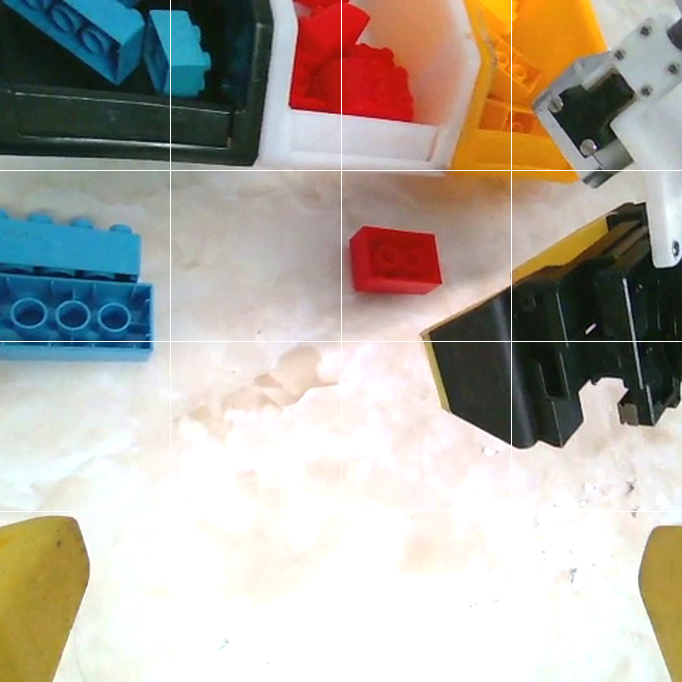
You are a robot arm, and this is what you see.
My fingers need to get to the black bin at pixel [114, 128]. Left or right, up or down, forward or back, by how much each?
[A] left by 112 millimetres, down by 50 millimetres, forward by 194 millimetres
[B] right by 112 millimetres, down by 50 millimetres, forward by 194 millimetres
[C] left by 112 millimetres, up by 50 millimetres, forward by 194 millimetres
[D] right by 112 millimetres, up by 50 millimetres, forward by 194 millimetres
C
